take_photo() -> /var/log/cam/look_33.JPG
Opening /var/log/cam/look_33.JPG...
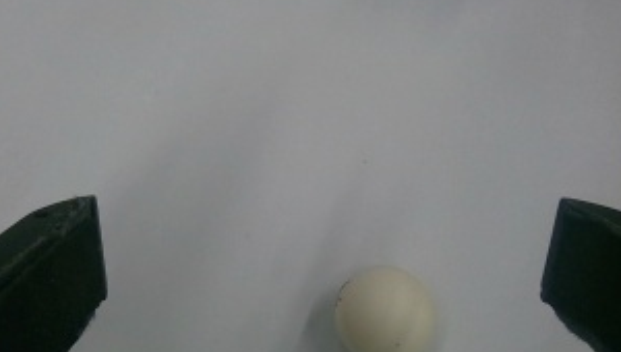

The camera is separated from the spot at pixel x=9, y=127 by 24.7 centimetres.
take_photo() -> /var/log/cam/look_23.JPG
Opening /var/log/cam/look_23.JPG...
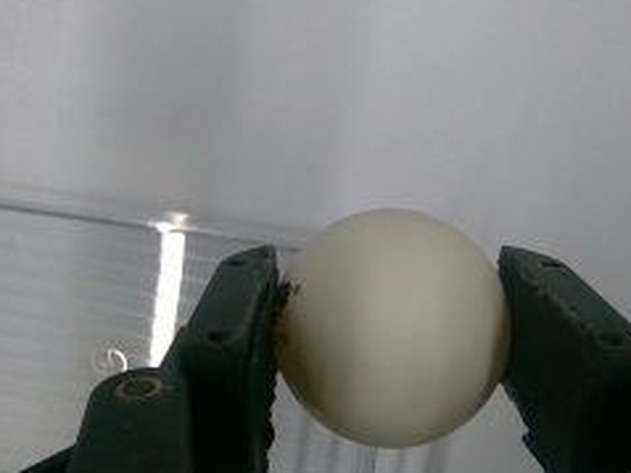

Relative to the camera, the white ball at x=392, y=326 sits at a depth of 7.4 centimetres.
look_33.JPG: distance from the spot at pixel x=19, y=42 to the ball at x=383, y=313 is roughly 27.4 centimetres
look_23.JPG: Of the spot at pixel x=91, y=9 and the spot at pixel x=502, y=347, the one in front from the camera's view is the spot at pixel x=502, y=347.
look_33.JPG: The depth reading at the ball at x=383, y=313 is 17.0 centimetres.
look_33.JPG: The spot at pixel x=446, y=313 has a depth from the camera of 20.9 centimetres.
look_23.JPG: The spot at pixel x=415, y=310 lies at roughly 7.5 centimetres from the camera.
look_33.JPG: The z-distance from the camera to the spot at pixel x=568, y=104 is 26.4 centimetres.
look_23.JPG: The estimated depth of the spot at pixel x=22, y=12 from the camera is 26.5 centimetres.
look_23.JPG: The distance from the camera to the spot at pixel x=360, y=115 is 24.9 centimetres.
